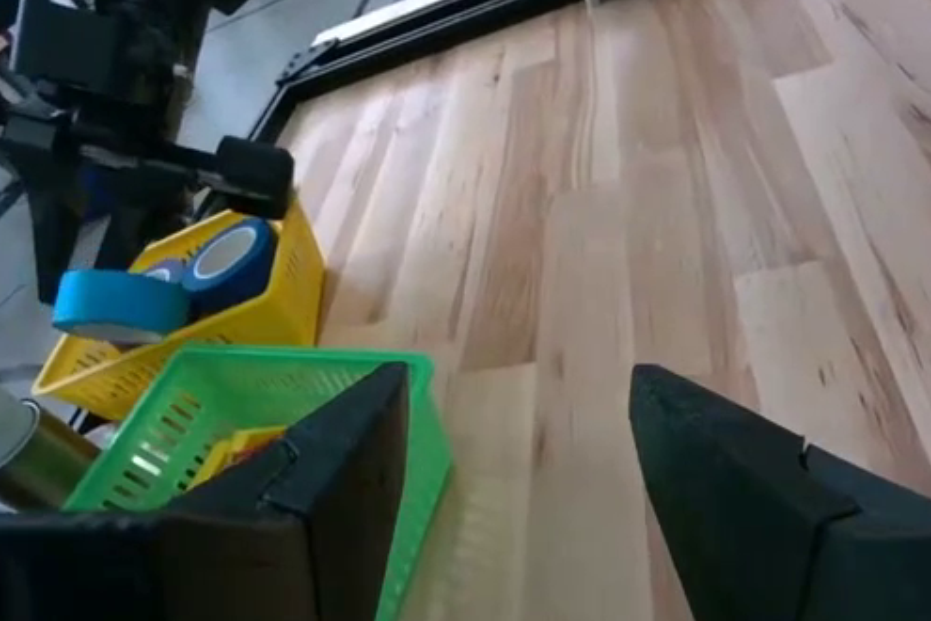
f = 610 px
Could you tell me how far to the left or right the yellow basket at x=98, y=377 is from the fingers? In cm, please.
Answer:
20.4 centimeters to the left, approximately.
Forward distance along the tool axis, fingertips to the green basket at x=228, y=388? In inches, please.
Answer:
Roughly 6.8 inches.
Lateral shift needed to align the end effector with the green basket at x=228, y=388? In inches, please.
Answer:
That's 5.2 inches to the left.
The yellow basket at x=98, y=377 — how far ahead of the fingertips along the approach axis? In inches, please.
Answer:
The yellow basket at x=98, y=377: 7.3 inches.
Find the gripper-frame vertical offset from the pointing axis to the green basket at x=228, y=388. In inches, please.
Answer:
It's 3.6 inches down in the gripper's frame.
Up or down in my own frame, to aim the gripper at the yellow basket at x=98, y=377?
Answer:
It's down in the gripper's frame.
